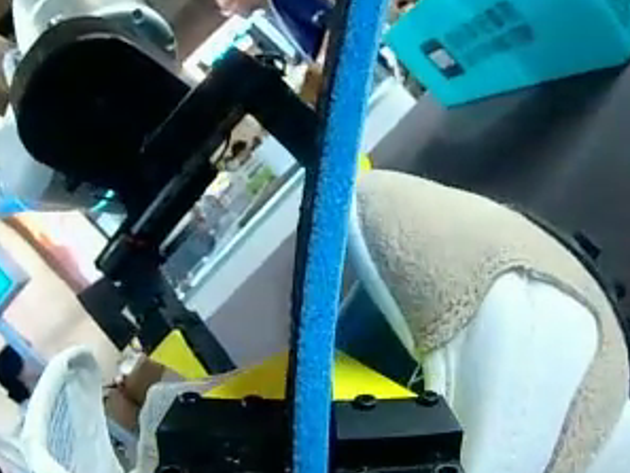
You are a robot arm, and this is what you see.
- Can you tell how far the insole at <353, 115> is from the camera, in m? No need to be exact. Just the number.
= 0.06
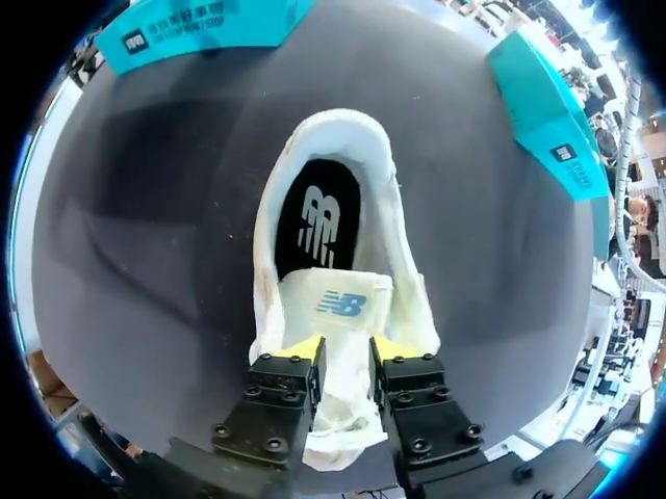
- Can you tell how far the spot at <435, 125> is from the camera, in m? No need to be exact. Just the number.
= 0.23
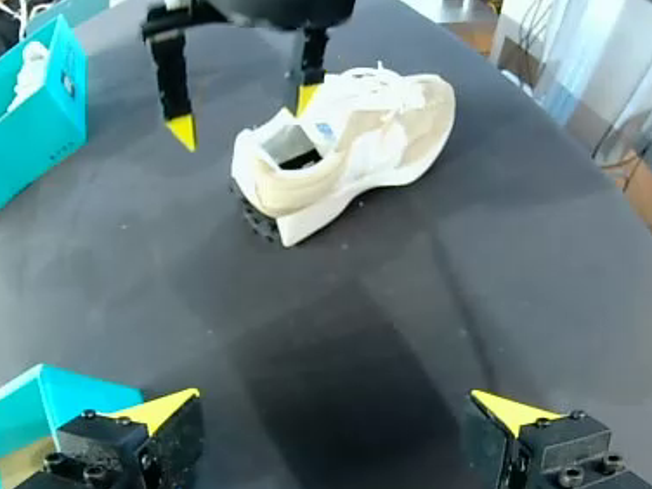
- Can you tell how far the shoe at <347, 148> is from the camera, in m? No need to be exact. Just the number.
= 0.35
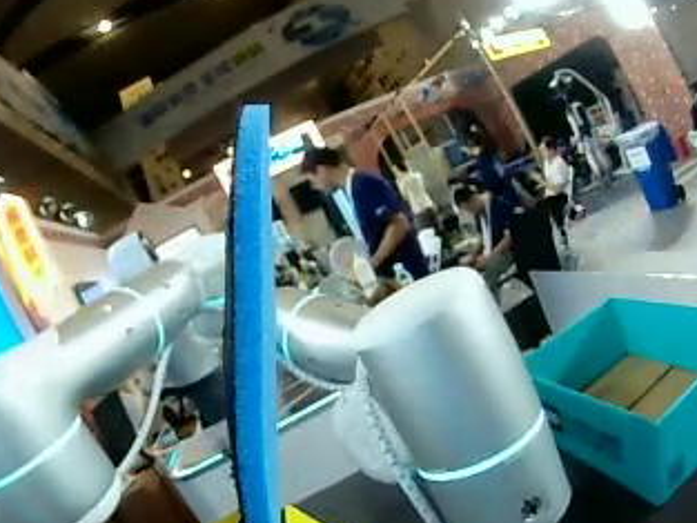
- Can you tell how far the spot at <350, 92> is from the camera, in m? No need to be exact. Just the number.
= 6.79
